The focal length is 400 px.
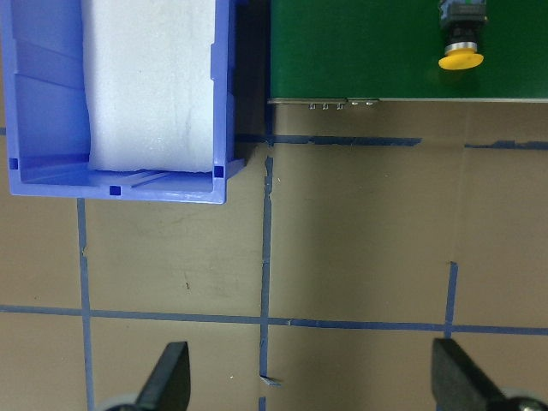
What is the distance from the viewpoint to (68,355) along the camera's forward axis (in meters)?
0.547

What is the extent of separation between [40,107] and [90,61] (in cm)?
9.2

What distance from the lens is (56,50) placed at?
406mm

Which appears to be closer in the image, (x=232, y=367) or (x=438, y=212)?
(x=438, y=212)

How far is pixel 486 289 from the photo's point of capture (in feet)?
1.673

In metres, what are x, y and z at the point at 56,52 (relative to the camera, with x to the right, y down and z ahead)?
(-0.226, -0.159, 0.408)

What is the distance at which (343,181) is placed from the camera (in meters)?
0.493

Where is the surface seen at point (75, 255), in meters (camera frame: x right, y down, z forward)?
(-0.264, 0.064, 0.523)

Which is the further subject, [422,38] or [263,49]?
[263,49]

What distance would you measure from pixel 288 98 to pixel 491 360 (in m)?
0.433

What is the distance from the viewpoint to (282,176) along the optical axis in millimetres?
495

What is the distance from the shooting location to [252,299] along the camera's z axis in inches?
20.60

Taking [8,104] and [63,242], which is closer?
[8,104]

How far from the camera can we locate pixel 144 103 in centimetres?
45.4

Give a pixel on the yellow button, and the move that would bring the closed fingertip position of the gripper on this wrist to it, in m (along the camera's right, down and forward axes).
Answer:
(460, 47), offset (0.158, -0.206, 0.208)

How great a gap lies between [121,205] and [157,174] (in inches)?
3.49

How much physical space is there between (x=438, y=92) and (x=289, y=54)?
0.511 ft

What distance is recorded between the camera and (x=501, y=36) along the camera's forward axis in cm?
39.5
